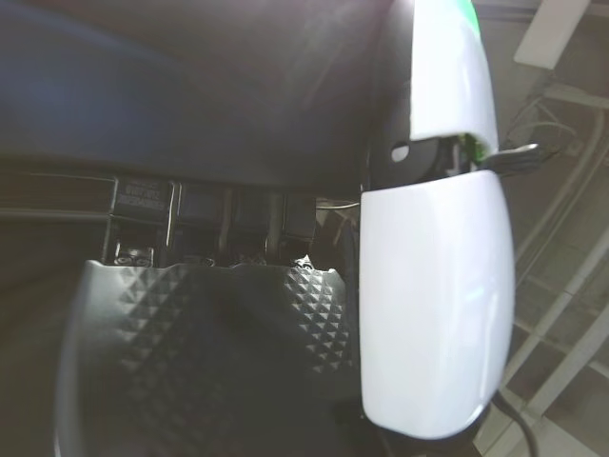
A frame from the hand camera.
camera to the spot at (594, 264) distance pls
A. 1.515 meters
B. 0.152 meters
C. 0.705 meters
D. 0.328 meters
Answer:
A
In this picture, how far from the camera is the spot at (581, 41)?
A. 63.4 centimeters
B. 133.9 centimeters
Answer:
B
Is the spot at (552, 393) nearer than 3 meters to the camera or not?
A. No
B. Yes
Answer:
B
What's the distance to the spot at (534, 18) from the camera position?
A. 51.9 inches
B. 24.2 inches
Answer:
A
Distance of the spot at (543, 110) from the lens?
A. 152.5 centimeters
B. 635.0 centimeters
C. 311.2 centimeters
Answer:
A
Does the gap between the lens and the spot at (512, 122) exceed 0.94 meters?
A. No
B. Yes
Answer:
B
